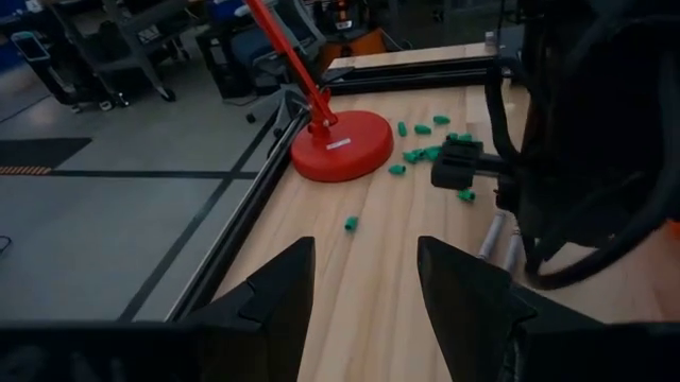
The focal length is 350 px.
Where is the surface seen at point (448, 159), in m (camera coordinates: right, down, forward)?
(0.084, -0.027, 0.270)

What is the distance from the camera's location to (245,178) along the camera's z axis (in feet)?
6.57

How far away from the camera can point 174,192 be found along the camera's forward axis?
205.9 cm

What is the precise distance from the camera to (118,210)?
6.681 feet

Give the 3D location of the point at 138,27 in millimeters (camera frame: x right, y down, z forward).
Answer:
(-1818, -1494, 3040)

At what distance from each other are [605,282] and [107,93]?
4127mm

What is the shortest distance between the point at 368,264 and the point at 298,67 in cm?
26.9

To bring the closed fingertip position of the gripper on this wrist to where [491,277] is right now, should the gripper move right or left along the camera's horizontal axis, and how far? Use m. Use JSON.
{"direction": "right", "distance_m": 0.023}

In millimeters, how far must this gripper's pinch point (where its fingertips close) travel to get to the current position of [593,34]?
118

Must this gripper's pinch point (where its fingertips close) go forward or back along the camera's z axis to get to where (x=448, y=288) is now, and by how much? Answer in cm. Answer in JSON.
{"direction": "back", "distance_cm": 2.5}

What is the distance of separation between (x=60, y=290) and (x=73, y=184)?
3.601ft

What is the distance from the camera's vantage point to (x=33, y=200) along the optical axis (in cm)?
234.8

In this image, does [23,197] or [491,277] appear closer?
[491,277]

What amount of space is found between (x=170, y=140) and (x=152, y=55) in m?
1.37

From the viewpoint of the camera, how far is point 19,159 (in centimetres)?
292.9

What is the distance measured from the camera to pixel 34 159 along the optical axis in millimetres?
2868

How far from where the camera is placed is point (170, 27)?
10.995ft

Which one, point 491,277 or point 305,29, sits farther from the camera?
point 305,29

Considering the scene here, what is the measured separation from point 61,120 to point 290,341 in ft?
14.80

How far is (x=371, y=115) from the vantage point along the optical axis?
51.5 cm

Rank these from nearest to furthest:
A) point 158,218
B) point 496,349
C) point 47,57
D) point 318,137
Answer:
point 496,349
point 318,137
point 158,218
point 47,57

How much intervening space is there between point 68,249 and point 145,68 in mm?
1983

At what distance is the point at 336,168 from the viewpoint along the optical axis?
1.462 feet

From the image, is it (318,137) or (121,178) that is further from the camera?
(121,178)

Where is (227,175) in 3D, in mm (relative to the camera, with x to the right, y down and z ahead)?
(-691, -112, 2076)

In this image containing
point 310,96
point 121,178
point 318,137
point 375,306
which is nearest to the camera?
point 375,306

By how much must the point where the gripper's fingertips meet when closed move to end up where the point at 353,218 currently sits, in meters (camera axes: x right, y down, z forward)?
(0.002, 0.008, 0.280)
